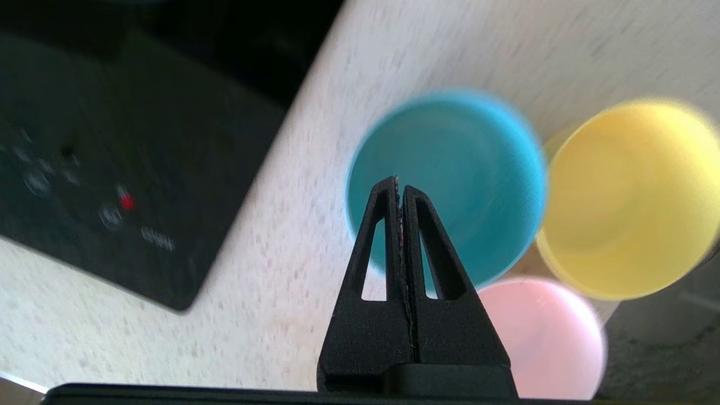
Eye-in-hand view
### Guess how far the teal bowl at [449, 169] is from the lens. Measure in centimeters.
Close to 23.4 cm.

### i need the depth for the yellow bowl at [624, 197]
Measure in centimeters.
It's roughly 25.4 cm from the lens.

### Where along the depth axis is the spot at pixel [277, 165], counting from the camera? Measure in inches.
It's roughly 9.2 in from the lens.

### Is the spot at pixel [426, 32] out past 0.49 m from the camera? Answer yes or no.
No

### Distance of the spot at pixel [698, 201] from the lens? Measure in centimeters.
The depth is 23.5 cm.

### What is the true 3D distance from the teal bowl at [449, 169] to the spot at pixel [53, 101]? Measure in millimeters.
Around 241 mm.

